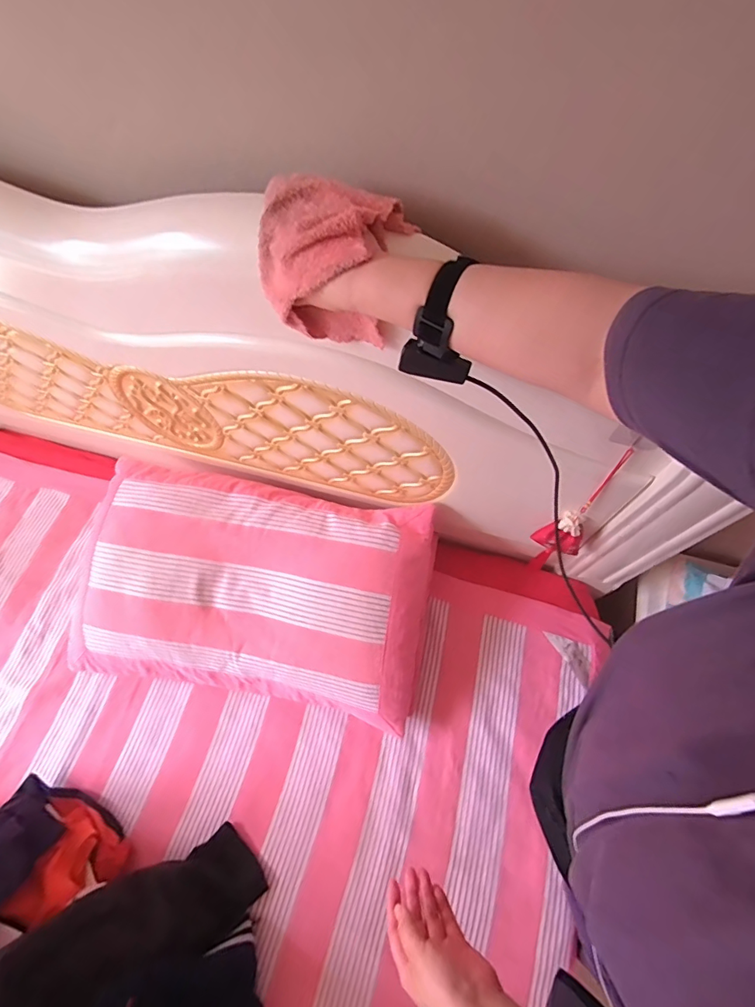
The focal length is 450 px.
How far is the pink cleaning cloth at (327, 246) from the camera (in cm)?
47.4
